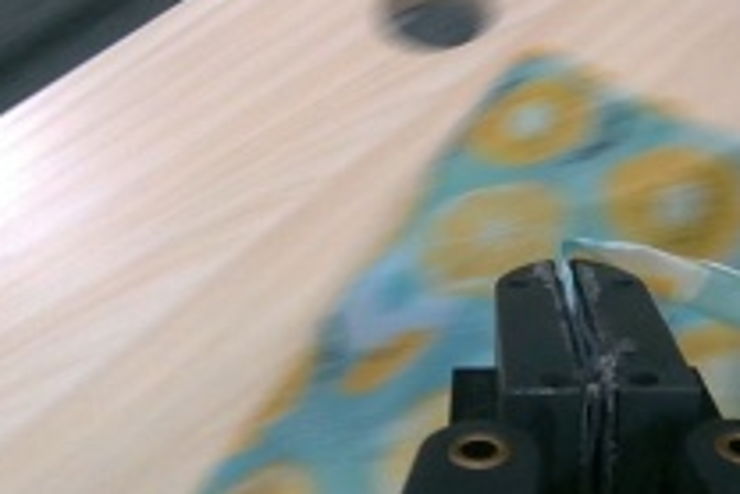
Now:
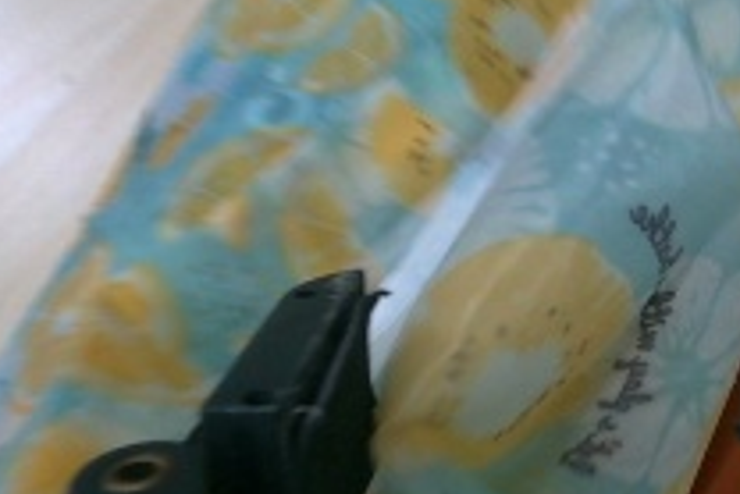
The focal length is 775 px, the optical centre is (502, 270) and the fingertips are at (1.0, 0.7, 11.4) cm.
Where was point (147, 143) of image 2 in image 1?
[334, 363]
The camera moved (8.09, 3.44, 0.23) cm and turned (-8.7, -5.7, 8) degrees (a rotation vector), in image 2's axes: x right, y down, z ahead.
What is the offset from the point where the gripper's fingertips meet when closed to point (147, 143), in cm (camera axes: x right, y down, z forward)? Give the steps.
In image 1: (334, 363)
Lens distortion: small
With the camera's turn undone = (334, 363) rotated by (8.7, 5.7, -8) degrees = (420, 261)
Parallax in x = 420 − 147 = 273 px
Pixels from centre = 420 − 502 = -82 px
Depth = (focal length × move right − pixels from centre × move ahead) ÷ parallax = (775 × 8.09 − (-82) × 0.23) ÷ 273 = (6269.75 − (-18.86)) ÷ 273 = 6288.61 ÷ 273 = 23.0 cm
Right of the camera = (x − centre x) × depth ÷ focal length = (147 − 502) × 23.0 ÷ 775 = -10.5 cm
Down from the camera = (y − centre y) × depth ÷ focal length = (143 − 270) × 23.0 ÷ 775 = -3.8 cm
From the fingertips = (right, down, depth) − fingertips = (-10.5, -3.8, 23.0) − (1.0, 0.7, 11.4) = (-11.5, -4.5, 11.6) cm
Would closing now pinch that exact spot? no
